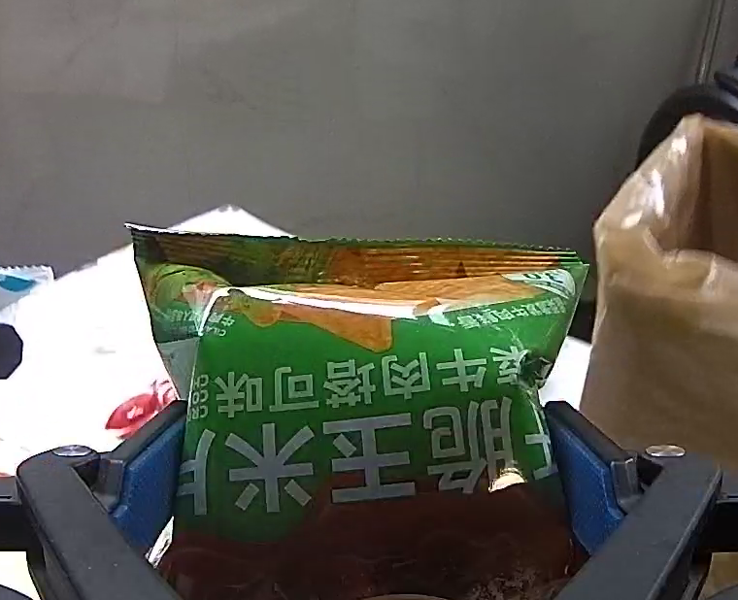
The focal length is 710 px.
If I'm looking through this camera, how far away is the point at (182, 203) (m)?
1.27 metres.
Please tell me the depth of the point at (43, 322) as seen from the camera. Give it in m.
0.57 metres.
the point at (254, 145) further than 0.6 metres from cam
Yes.
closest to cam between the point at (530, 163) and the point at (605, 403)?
The point at (605, 403).
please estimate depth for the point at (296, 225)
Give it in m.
1.36 metres.
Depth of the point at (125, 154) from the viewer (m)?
1.19 metres.
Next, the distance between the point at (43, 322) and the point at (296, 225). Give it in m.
0.82 metres.
